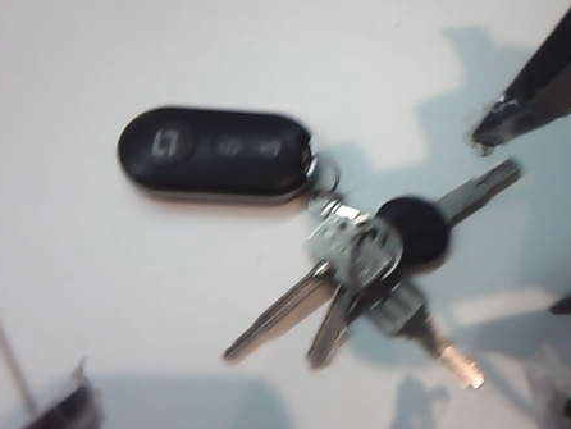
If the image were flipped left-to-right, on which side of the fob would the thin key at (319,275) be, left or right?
Left
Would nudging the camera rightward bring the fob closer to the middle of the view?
No
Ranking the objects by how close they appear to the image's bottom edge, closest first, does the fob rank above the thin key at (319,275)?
No
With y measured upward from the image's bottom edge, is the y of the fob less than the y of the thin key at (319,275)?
No
